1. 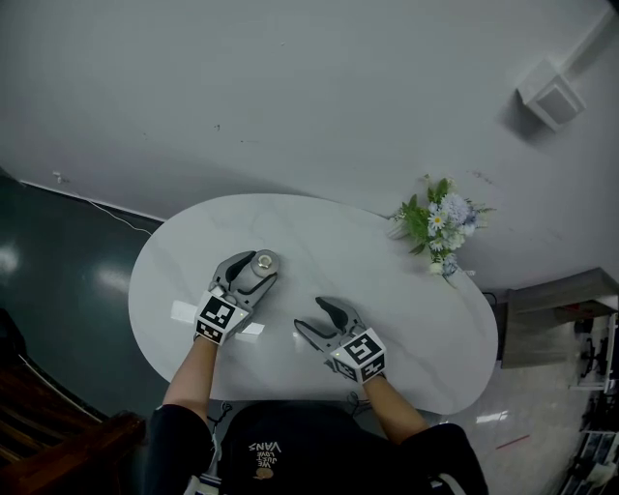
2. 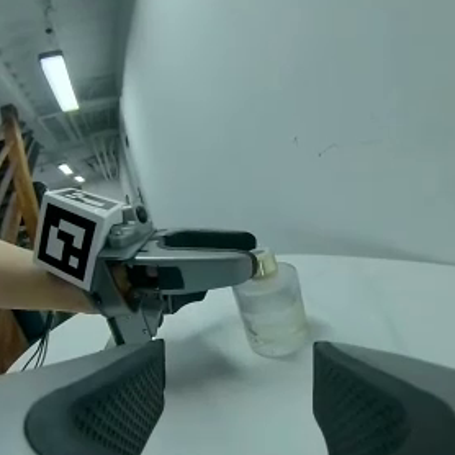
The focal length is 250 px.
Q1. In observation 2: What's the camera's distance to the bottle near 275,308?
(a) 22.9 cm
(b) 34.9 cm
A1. (a)

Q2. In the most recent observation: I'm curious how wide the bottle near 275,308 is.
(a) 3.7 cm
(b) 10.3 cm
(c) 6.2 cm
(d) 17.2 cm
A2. (c)

